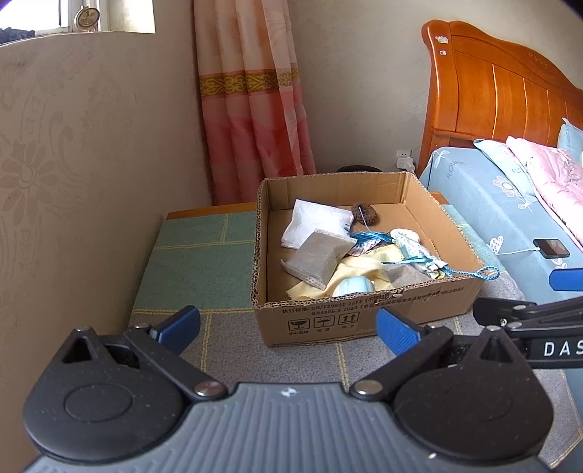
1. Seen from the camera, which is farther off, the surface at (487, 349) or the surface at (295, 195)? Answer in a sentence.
Of the surface at (487, 349) and the surface at (295, 195), the camera is farther from the surface at (295, 195).
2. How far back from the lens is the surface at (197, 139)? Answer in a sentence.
The camera is separated from the surface at (197, 139) by 70.3 cm.
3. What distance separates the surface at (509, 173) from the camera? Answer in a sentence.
The estimated depth of the surface at (509, 173) from the camera is 77.8 cm.
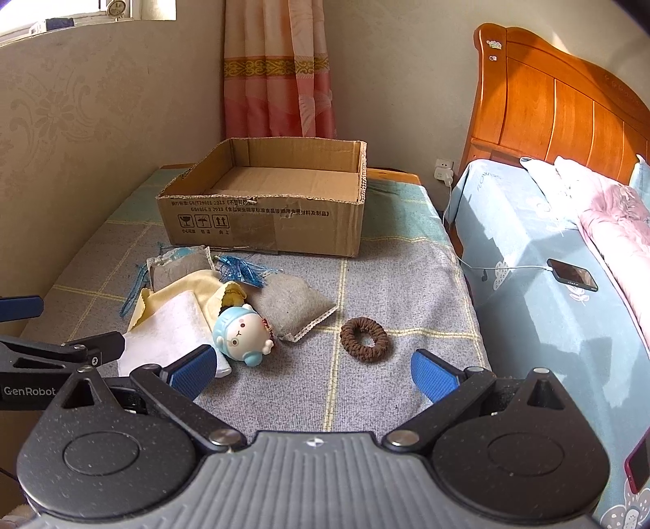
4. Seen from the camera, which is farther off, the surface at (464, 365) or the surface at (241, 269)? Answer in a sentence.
Of the surface at (464, 365) and the surface at (241, 269), the camera is farther from the surface at (241, 269).
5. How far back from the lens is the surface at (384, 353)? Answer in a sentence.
The camera is separated from the surface at (384, 353) by 26.7 cm.
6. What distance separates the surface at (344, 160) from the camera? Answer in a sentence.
The estimated depth of the surface at (344, 160) from the camera is 51.1 cm.
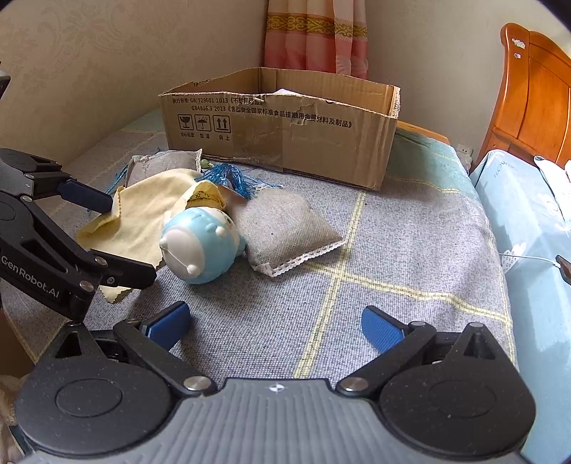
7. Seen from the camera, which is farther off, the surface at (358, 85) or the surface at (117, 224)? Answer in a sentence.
Of the surface at (358, 85) and the surface at (117, 224), the camera is farther from the surface at (358, 85).
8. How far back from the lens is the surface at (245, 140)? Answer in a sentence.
The camera is separated from the surface at (245, 140) by 24.8 cm.
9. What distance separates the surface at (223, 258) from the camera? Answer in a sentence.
The estimated depth of the surface at (223, 258) from the camera is 14.7 cm.
